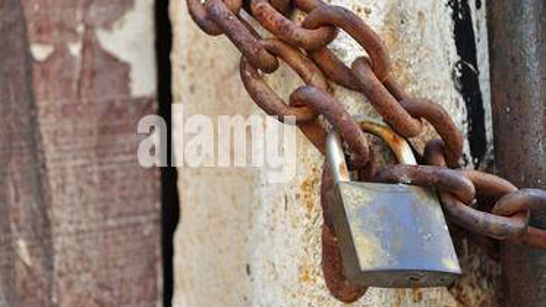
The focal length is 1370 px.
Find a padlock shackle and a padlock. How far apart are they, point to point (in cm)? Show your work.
Padlock shackle: at (371, 129), depth ≈ 58.6 cm
Padlock: at (388, 224), depth ≈ 55.7 cm
Gap in the image plane ≈ 4.0 cm
Depth gap = 58.6 − 55.7 = 2.9 cm
Distance = √(gap in the image plane² + depth gap²) = √(4.0² + 2.9²) = 4.9 cm
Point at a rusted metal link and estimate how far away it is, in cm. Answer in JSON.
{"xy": [334, 255], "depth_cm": 59.3}
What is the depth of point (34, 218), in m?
0.687
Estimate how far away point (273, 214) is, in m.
0.631
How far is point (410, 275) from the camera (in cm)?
55.1
